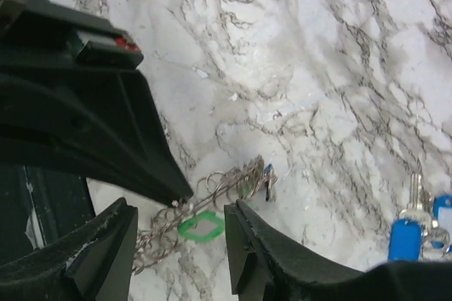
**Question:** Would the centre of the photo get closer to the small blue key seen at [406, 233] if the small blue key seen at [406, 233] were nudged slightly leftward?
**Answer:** yes

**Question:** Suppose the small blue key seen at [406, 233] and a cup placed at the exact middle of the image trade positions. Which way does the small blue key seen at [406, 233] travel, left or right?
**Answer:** left

